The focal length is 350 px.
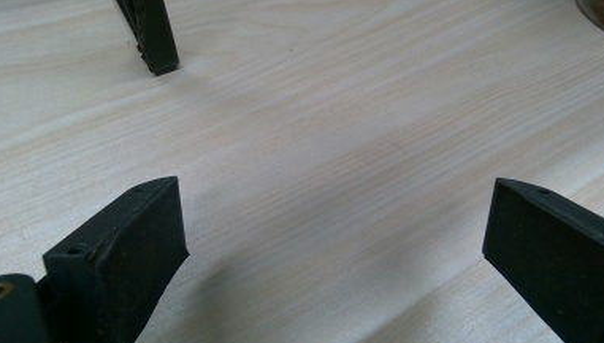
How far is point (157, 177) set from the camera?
12.8 cm

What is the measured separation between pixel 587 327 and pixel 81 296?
0.095 metres

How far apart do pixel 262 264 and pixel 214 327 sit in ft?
0.078

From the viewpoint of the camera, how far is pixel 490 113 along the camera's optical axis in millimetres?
156

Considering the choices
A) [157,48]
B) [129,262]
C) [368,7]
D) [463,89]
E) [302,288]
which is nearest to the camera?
[129,262]

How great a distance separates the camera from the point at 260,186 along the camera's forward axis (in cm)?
12.9

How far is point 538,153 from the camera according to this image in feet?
0.481

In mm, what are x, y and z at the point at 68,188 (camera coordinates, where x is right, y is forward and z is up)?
(-83, 123, -6)

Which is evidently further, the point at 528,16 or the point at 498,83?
the point at 528,16

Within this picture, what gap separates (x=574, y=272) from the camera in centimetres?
6.7

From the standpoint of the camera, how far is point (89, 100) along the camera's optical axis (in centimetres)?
14.3

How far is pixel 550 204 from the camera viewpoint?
0.246 feet

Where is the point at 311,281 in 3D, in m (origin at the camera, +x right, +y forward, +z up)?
(0.003, 0.113, -0.036)

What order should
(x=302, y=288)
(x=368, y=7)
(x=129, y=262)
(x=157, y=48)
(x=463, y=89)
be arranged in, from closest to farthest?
(x=129, y=262)
(x=302, y=288)
(x=157, y=48)
(x=463, y=89)
(x=368, y=7)

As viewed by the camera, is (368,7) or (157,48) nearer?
(157,48)

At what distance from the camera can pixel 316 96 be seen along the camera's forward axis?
0.153 metres

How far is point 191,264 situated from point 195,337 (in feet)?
0.074

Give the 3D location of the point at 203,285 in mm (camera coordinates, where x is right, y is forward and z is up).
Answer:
(-31, 110, -36)

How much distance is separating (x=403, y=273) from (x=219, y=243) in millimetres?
64

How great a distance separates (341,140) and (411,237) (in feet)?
0.154

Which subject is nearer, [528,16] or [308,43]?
[308,43]

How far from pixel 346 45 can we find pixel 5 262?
160 millimetres

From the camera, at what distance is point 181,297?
0.108 m
